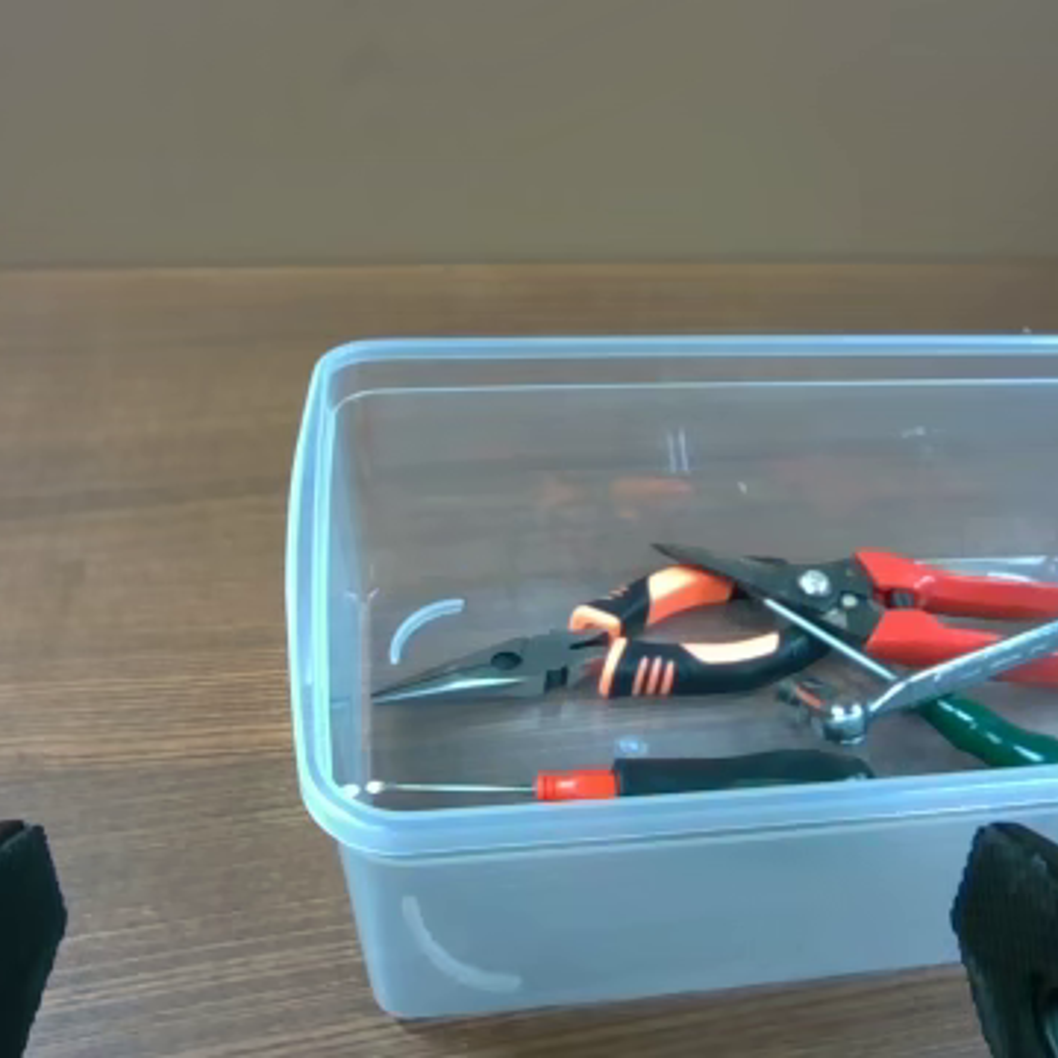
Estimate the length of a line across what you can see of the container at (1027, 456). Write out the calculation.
True span ≈ 19.6 cm
Edge pixels: (870, 340), (873, 969)
Span in pixels = √((873 - 870)² + (969 - 340)²) = 629 px
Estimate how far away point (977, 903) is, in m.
0.093
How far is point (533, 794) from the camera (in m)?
0.288
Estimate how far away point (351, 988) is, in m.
0.241
